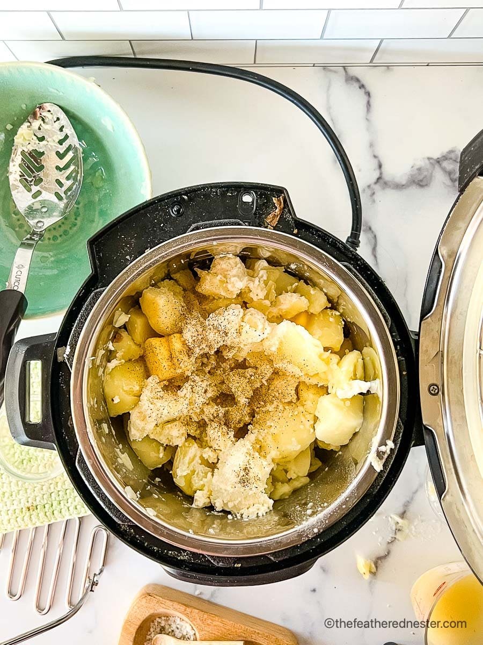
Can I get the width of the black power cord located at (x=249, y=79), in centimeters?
About 0.8 centimeters, judging by the image.
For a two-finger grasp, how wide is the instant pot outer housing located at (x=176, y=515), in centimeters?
29.6 centimeters, roughly.
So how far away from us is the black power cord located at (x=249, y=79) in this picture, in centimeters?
73.3 centimeters, roughly.
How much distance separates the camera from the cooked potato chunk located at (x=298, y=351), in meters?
That's 0.625 meters.
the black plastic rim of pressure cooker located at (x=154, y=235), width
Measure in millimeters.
It's about 295 millimeters across.
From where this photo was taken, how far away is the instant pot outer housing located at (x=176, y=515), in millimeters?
Looks like 622 millimeters.
